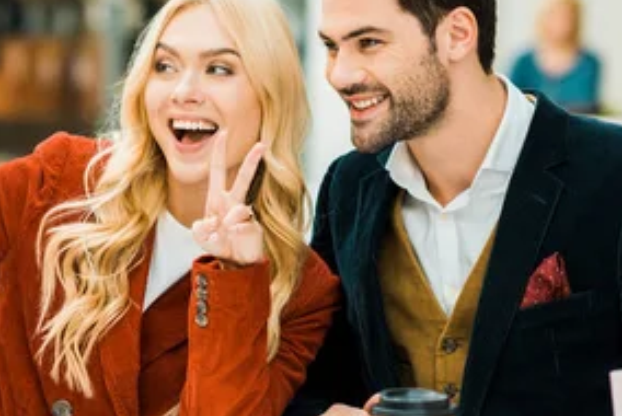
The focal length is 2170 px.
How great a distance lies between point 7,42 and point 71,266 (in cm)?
1439

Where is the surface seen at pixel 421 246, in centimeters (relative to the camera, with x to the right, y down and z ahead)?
(14, 5, 277)

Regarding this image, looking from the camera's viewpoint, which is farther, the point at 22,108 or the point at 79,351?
the point at 22,108

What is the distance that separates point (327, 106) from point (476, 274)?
6.16m

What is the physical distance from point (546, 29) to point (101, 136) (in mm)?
6965

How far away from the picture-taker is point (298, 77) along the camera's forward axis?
9.34ft

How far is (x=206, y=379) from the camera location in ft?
8.41

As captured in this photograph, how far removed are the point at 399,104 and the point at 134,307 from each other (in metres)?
0.44

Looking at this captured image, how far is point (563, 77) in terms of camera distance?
985cm

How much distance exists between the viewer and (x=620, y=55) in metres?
11.0

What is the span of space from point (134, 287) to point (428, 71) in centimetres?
47

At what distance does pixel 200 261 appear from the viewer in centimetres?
251

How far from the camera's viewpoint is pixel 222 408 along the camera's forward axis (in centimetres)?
254

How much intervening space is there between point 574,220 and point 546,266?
0.22 ft

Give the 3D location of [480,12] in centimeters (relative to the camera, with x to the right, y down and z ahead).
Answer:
(21, -24, 272)

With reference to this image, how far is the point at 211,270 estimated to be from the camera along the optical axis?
2.50m

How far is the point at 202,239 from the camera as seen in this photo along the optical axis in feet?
8.17

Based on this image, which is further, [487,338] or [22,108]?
[22,108]

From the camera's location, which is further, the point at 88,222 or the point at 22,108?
the point at 22,108

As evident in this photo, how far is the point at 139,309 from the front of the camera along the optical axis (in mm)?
2780

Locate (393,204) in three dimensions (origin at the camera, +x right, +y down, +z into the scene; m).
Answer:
(0.10, 0.00, 2.79)
